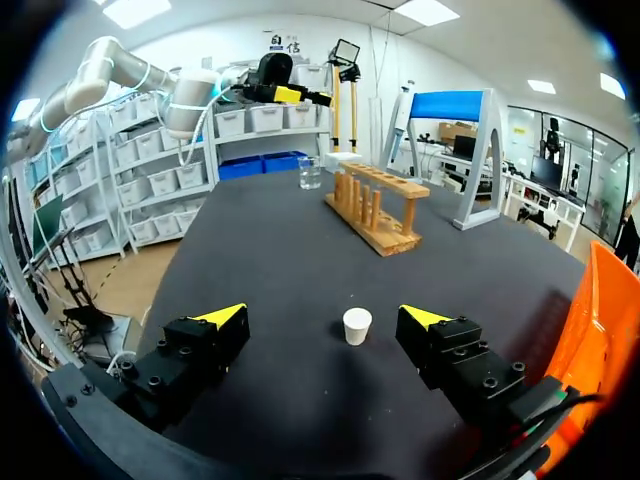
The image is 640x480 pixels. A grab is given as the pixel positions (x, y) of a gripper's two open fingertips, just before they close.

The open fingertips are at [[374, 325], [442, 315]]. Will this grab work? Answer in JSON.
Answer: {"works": false, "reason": "misses"}

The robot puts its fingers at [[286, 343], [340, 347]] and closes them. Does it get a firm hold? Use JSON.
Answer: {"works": false, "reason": "finger_hits_object"}

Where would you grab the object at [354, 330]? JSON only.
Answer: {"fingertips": [[330, 330], [381, 334]]}

